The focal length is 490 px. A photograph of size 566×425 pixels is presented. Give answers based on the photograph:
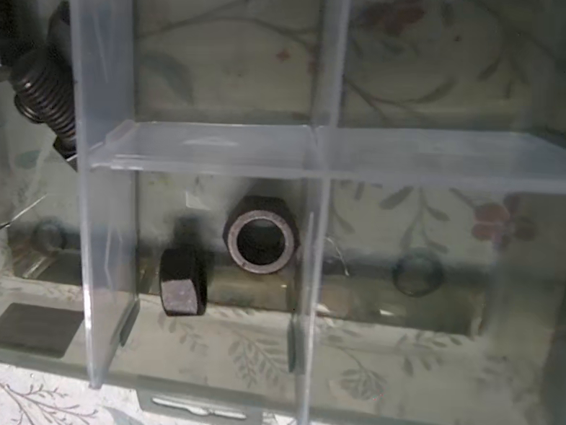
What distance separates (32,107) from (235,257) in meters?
0.085

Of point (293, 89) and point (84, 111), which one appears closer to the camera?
point (84, 111)

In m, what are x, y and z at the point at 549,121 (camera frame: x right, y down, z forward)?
(0.076, -0.026, 0.183)

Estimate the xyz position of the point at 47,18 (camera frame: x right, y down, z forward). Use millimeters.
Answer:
(-86, -69, 164)

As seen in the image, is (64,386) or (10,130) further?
(64,386)

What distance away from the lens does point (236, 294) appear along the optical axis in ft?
0.656

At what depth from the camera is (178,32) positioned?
0.169m

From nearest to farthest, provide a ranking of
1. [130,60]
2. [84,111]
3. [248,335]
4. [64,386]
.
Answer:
1. [84,111]
2. [130,60]
3. [248,335]
4. [64,386]

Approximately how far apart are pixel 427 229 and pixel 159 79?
106 millimetres

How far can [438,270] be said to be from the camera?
0.647 feet

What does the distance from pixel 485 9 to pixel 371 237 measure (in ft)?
0.242

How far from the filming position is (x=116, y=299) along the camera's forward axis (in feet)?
0.537

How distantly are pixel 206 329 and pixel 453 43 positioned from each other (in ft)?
0.398

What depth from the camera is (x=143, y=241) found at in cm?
19.2

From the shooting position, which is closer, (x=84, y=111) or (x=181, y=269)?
(x=84, y=111)

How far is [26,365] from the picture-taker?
0.156 m

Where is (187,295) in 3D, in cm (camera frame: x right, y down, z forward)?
(-3.4, 2.8, 17.1)

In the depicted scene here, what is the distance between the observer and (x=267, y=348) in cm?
18.6

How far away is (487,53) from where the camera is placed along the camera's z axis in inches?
6.97

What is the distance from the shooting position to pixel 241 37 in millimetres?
171

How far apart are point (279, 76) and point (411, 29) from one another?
41mm

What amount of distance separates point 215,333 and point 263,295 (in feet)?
0.079

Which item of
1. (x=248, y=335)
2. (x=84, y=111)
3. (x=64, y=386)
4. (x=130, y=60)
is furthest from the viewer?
(x=64, y=386)
